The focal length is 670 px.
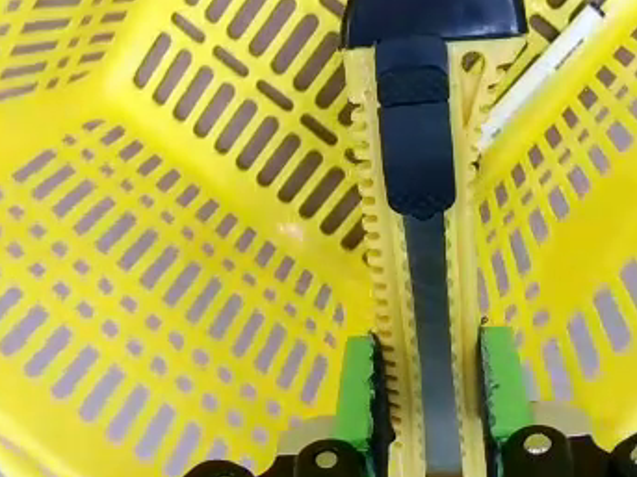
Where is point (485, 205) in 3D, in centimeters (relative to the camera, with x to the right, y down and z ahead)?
(7.9, -1.5, 31.2)

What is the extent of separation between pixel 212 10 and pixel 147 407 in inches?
7.47

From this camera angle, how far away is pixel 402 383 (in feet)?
0.475

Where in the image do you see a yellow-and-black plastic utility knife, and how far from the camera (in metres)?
(420,180), 0.123 metres

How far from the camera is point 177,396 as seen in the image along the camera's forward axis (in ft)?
0.836

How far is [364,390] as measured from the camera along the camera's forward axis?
5.02 inches

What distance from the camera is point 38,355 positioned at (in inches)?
9.03

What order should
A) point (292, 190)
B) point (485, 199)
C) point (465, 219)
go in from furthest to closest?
point (292, 190), point (485, 199), point (465, 219)

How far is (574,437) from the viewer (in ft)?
0.349

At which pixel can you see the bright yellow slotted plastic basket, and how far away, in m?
[75,240], 0.272 m

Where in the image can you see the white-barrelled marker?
(541,71)

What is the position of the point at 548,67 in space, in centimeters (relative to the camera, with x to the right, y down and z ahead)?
(10.5, -7.8, 28.8)

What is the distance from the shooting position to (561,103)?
0.951 feet

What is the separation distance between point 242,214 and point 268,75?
2.85 inches

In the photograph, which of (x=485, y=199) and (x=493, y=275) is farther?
(x=485, y=199)

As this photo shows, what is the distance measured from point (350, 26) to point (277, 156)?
22.3 centimetres

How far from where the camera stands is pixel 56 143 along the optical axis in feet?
0.980

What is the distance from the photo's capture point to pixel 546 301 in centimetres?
22.0

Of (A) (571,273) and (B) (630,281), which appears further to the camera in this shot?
(A) (571,273)

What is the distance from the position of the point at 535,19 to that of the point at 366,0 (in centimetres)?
20.4
